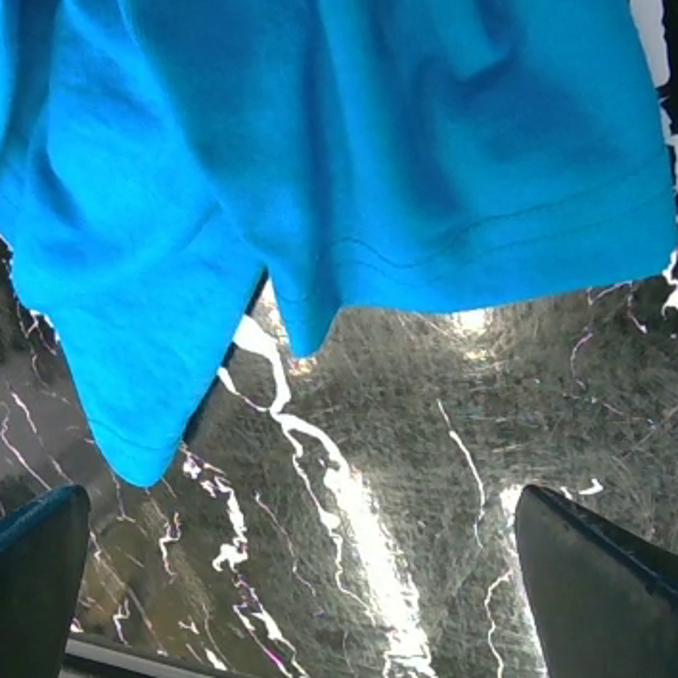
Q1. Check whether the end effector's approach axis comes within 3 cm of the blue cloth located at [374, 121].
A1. no

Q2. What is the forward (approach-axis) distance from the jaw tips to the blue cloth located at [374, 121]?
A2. Looks like 1.8 in.

